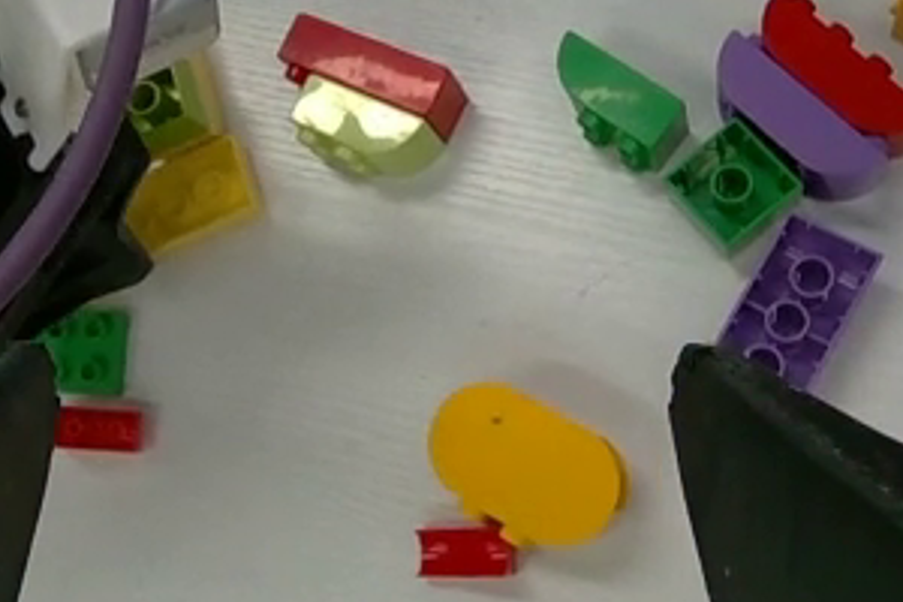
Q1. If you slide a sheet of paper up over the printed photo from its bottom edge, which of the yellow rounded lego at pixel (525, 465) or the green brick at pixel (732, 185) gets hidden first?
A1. the yellow rounded lego

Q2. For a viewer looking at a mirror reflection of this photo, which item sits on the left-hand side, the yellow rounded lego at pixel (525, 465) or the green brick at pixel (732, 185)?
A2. the green brick

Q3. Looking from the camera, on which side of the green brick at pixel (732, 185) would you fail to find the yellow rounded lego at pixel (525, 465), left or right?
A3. right

